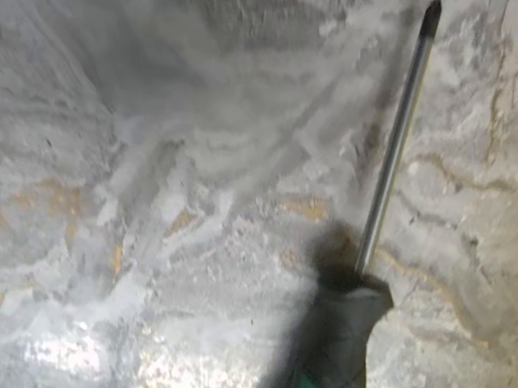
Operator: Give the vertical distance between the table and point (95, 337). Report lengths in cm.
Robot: roughly 0.0 centimetres
